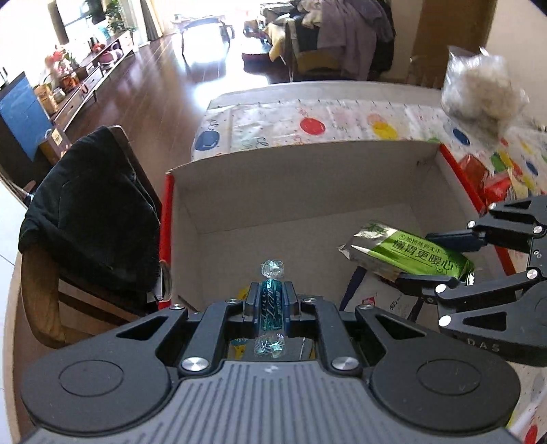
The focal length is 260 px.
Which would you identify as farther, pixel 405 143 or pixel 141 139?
pixel 141 139

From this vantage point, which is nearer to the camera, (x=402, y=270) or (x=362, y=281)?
(x=402, y=270)

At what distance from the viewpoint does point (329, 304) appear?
0.324 ft

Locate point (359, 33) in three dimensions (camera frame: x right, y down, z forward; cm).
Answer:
(60.8, -133.8, 131.0)

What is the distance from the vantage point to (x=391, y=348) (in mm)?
63

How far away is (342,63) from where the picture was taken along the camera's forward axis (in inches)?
61.57

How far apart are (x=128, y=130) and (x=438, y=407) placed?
87.61 inches

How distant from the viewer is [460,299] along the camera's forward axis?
111mm

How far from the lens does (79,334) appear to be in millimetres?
296

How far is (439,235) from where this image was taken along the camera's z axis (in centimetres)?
17.7

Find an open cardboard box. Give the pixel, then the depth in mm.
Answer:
(308,178), 246 mm

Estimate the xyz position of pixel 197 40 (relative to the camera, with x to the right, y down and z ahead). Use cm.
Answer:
(-102.2, -260.7, 276.4)

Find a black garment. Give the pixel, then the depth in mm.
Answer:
[92, 212], 382 mm

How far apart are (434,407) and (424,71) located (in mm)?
949

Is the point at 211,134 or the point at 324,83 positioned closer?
the point at 211,134

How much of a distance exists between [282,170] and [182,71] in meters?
2.762

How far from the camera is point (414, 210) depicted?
294 mm

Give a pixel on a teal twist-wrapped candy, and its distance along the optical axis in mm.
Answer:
[272,307], 124 mm

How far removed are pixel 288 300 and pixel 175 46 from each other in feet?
13.324

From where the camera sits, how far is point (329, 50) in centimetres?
147.7
